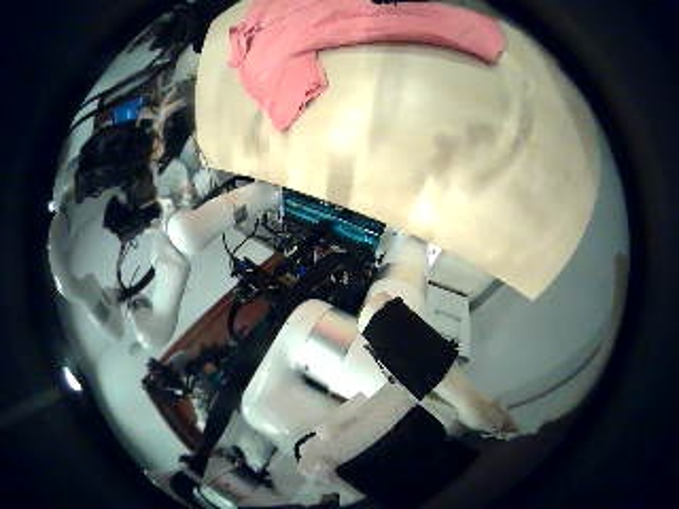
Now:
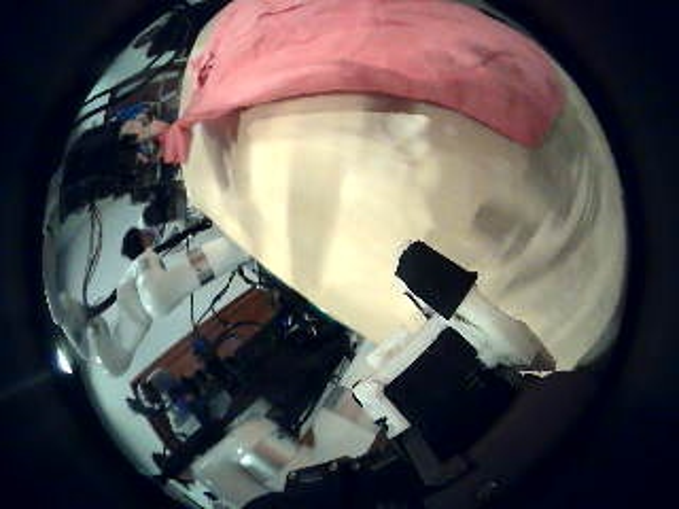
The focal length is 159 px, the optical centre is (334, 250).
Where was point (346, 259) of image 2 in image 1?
[379, 153]
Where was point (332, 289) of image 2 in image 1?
[367, 184]
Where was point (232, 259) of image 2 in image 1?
[262, 197]
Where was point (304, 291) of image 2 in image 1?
[341, 199]
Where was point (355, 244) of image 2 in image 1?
[384, 140]
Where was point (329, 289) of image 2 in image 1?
[365, 185]
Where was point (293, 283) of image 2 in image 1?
[331, 195]
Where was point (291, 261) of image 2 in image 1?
[331, 172]
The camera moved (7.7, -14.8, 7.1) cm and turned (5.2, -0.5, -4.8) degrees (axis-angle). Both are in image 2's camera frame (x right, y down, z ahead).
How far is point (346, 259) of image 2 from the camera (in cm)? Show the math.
In image 1: (379, 153)
Lens distortion: too large to triangulate
Depth ≈ 18.5 cm
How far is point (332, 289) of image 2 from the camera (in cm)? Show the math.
In image 1: (367, 184)
Lens distortion: small
Without the rotation = (367, 184) rotated by (-5.2, 0.5, 4.8) degrees = (372, 203)
Parallax in y = 203 − 289 = -86 px
Pixels from centre = 203 − 250 = -47 px
Depth = (focal length × move down − pixels from centre × move ahead) ÷ parallax = (159 × (-14.8) − (-47) × 7.1) ÷ (-86) = (-2353.2 − (-333.7)) ÷ (-86) = -2019.5 ÷ (-86) = 23.5 cm
